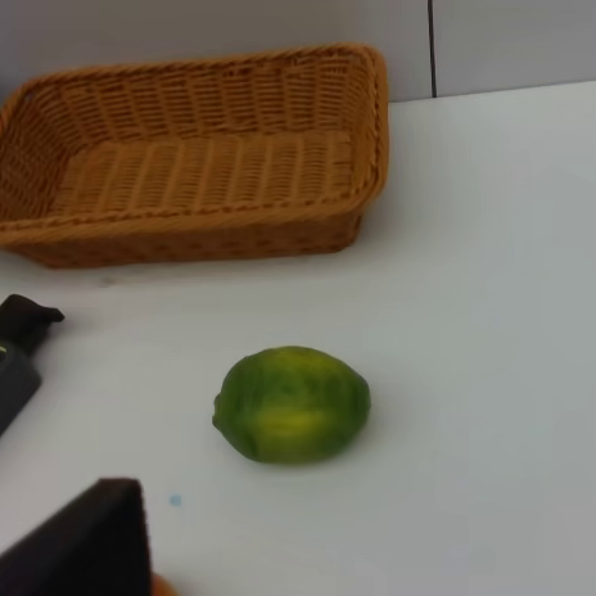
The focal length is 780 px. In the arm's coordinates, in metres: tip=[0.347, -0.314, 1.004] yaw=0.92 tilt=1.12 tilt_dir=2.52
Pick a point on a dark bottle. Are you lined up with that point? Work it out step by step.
Dark bottle: pixel (3, 368)
Going straight down, the gripper lands: below the picture
Error right in the picture: about -0.229 m
Error up in the picture: about 0.227 m
Picture right, in the arm's axes = (cos(yaw), sin(yaw)) = (cos(0.92), sin(0.92)) = (0.606, 0.796)
Picture up, in the arm's axes = (-sin(yaw), cos(yaw)) = (-0.796, 0.606)
Move = error right * picture right + error up * picture up = -0.229 * (0.606, 0.796) + 0.227 * (-0.796, 0.606) = (-0.319, -0.045) m
Goal = tip + move = (0.347, -0.314) + (-0.319, -0.045) = (0.028, -0.359) m
Distance to move = sqrt((-0.319)^2 + (-0.045)^2) = 0.322 m
Lined up (within 0.02 m)? 0.322 >= 0.02, so no
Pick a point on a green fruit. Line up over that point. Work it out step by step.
Green fruit: pixel (293, 403)
Going straight down, the gripper lands: below the picture
Error right in the picture: about -0.053 m
Error up in the picture: about 0.171 m
Picture right, in the arm's axes = (cos(yaw), sin(yaw)) = (cos(0.92), sin(0.92)) = (0.606, 0.796)
Picture up, in the arm's axes = (-sin(yaw), cos(yaw)) = (-0.796, 0.606)
Move = error right * picture right + error up * picture up = -0.053 * (0.606, 0.796) + 0.171 * (-0.796, 0.606) = (-0.168, 0.061) m
Goal = tip + move = (0.347, -0.314) + (-0.168, 0.061) = (0.179, -0.253) m
Distance to move = sqrt((-0.168)^2 + 0.061^2) = 0.179 m
Lined up to begin with (within 0.02 m)? 0.179 >= 0.02, so no
